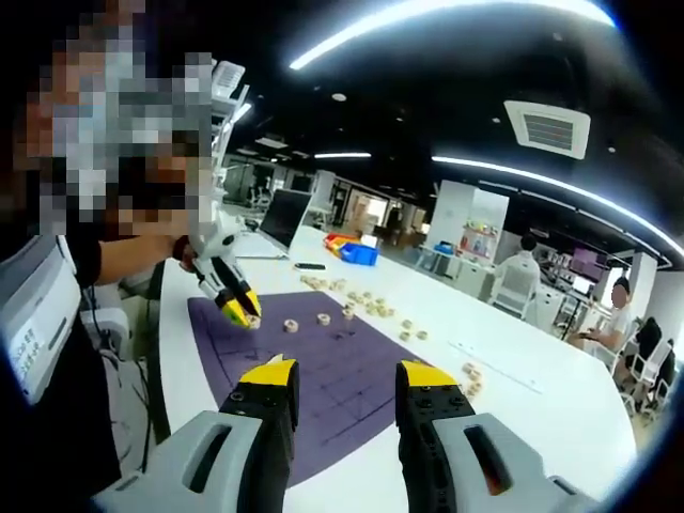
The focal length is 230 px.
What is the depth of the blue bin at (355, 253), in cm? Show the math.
Actual size ≈ 18.2 cm
Edges: (340, 249), (376, 258)
Size in pixels = √((376 − 340)² + (258 − 249)²) = 37 px
Distance = focal length × actual size ÷ size in pixels = 230 × 18.2 ÷ 37 = 113.1 cm
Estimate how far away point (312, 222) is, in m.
5.211
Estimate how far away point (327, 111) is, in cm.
325.8
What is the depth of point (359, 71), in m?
1.951
